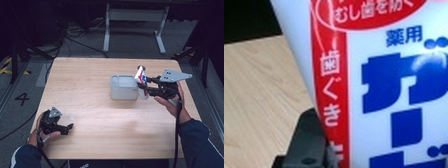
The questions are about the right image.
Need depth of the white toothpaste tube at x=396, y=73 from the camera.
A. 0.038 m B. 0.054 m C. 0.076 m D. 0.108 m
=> C.
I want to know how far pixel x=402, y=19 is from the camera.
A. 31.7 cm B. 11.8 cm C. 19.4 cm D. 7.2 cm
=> D.
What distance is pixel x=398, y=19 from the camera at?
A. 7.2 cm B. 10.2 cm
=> A.
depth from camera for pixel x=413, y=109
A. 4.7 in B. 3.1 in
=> B.
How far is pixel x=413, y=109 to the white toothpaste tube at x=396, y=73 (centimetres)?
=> 0.9 cm
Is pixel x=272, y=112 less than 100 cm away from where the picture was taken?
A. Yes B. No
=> A.
